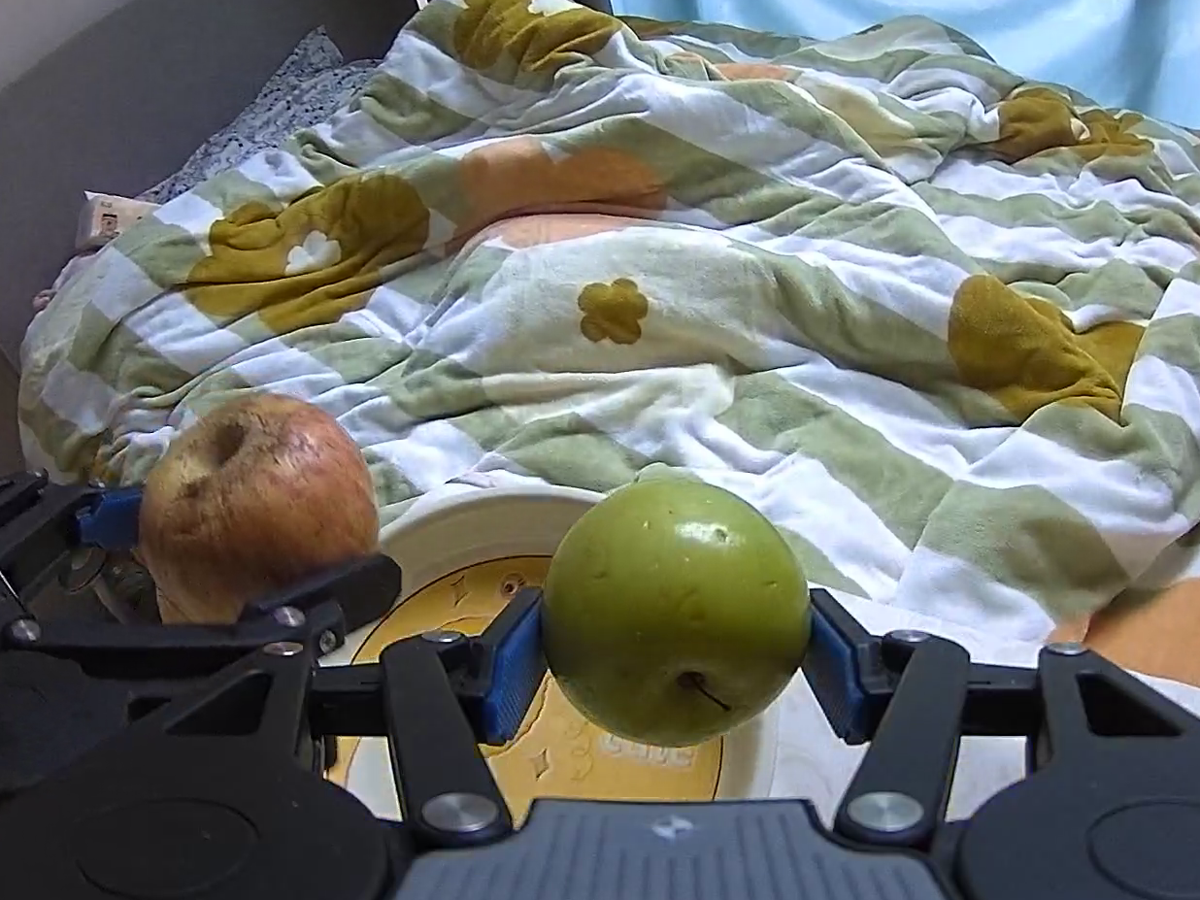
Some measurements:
In a horizontally mirrored copy of this shot, the green apple at pixel [673, 594] sits on which side of the brown apple at pixel [258, 497], left or right?
1) left
2) right
1
Sweeping the green apple at pixel [673, 594] away from the brown apple at pixel [258, 497] means moving it which way in the image, right or left?
1) left
2) right
2
